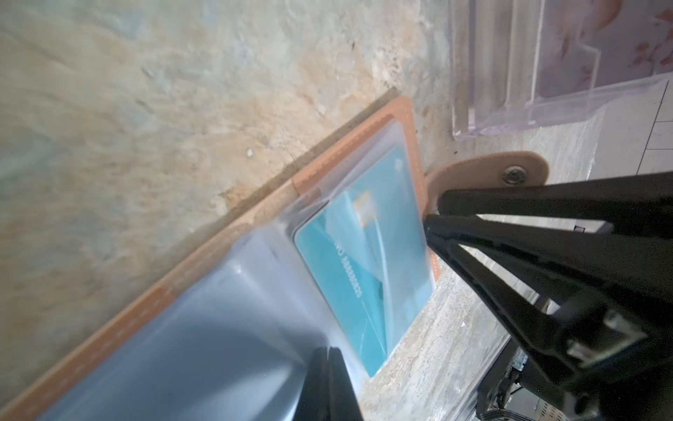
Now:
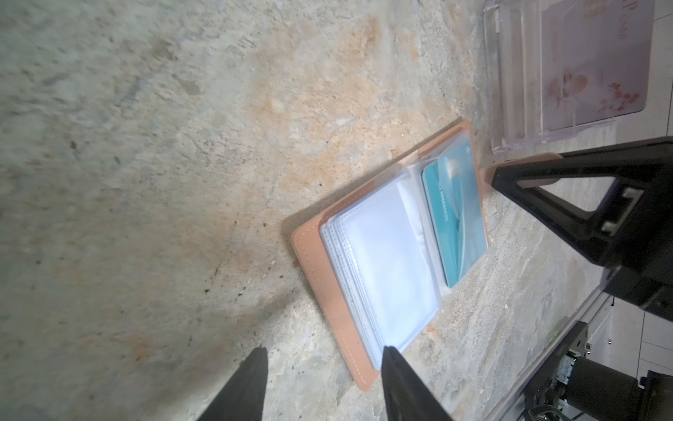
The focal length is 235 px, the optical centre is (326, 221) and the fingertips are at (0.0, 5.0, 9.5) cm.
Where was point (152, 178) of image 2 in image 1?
out of view
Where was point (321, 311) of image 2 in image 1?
out of view
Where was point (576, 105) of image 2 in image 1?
[596, 54]
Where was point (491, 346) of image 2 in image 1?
[442, 372]
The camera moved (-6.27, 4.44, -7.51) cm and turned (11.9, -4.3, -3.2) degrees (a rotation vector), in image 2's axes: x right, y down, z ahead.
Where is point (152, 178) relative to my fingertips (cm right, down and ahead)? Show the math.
Match in image 1: out of view, so can't triangulate
Estimated depth ≈ 8.3 cm
Right of the camera = (x − centre x) × depth / focal length = (152 − 326) × 8.3 / 235 = -6.1 cm
Down from the camera = (y − centre y) × depth / focal length = (178 − 221) × 8.3 / 235 = -1.5 cm
Offset = (right, down, depth) − fingertips = (-6.1, -1.5, 8.3) − (0.0, 5.0, 9.5) = (-6.1, -6.5, -1.2) cm
Between the fingers? no
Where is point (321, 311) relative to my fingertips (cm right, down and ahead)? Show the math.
Match in image 1: out of view, so can't triangulate
Estimated depth ≈ 12.3 cm
Right of the camera ≈ -0.2 cm
Down from the camera ≈ 4.4 cm
Offset = (right, down, depth) − fingertips = (-0.2, 4.4, 12.3) − (0.0, 5.0, 9.5) = (-0.2, -0.6, 2.8) cm
Between the fingers? no
